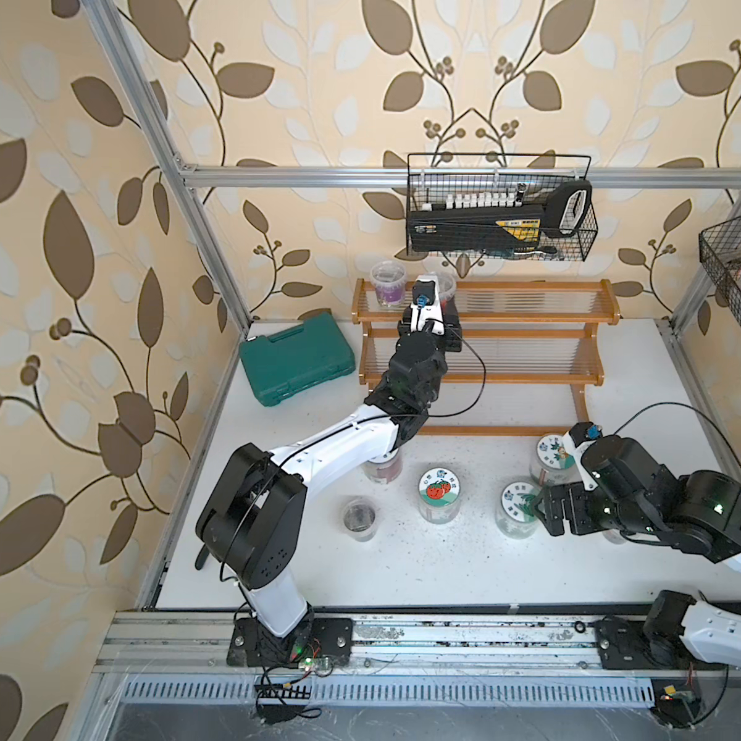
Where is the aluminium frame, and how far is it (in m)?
(183, 182), 0.937 m
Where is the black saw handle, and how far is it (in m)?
(561, 192), 0.840 m
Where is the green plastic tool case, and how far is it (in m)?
(297, 360), 1.115 m
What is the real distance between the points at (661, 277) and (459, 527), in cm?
79.8
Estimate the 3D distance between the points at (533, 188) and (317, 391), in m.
0.660
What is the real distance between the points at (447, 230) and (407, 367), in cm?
36.1
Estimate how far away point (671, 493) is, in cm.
51.3
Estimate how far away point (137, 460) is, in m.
0.851
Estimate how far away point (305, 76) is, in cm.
81.2
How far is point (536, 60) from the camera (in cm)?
78.6
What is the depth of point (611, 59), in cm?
78.6
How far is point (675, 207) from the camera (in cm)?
100.4
